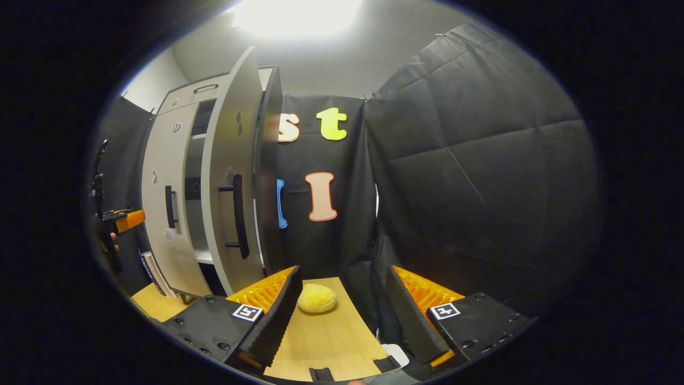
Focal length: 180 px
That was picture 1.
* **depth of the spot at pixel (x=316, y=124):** 926 mm
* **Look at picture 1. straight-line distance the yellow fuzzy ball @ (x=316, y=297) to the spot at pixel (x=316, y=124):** 984 mm
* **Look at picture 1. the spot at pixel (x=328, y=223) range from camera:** 893 mm
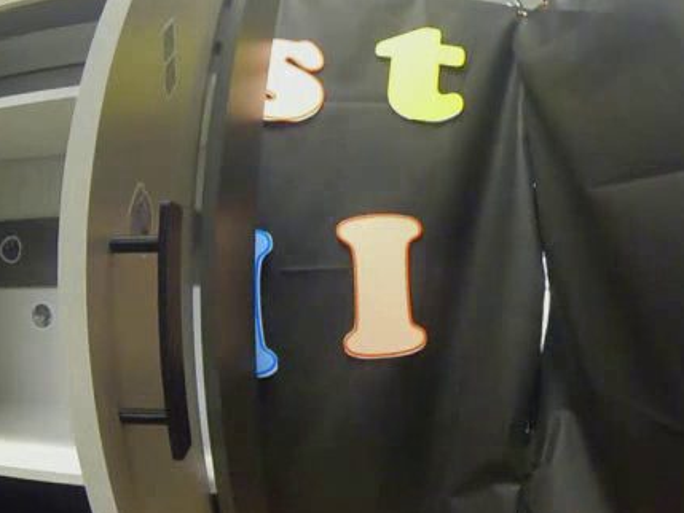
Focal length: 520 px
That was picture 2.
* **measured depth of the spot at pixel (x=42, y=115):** 501 mm
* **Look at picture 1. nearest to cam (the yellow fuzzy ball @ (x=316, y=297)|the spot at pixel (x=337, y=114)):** The yellow fuzzy ball @ (x=316, y=297)
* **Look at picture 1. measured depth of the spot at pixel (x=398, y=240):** 713 mm
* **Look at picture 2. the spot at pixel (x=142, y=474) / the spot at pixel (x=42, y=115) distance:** 476 mm
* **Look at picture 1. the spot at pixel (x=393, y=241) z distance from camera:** 766 mm
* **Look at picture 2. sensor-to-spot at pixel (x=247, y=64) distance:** 524 mm
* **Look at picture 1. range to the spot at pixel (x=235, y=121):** 233 mm
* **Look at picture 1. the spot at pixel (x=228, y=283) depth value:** 172 mm
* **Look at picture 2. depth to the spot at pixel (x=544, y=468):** 754 mm
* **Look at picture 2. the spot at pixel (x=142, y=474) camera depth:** 237 mm
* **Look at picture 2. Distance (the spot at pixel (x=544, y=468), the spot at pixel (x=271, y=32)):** 918 mm
